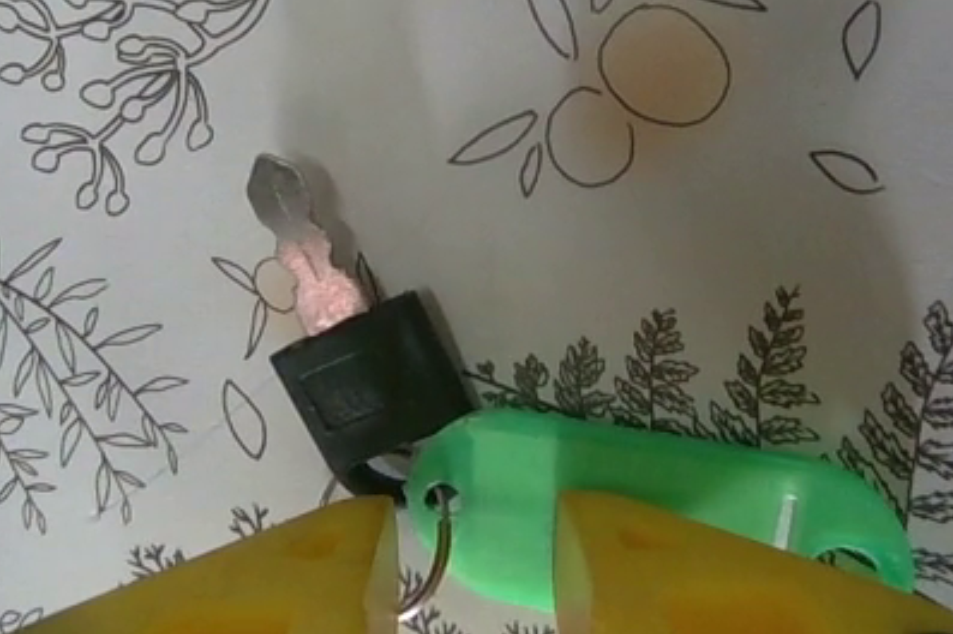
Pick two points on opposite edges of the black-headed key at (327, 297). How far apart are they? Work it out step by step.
Actual size: about 3.5 cm
Opposite edges: (255, 165), (410, 447)
Size in pixels = sqrt((410 - 255)^2 + (447 - 165)^2) = 322 px
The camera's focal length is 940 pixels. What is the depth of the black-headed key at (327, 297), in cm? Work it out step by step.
Distance from the camera = focal length * actual size / size in pixels = 940 * 3.5 / 322 = 10.2 cm
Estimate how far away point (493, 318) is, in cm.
9.8
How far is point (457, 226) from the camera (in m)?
0.098
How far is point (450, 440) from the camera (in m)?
0.096
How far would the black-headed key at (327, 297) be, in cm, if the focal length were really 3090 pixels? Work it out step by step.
Distance from the camera = focal length * actual size / size in pixels = 3090 * 3.5 / 322 = 33.6 cm
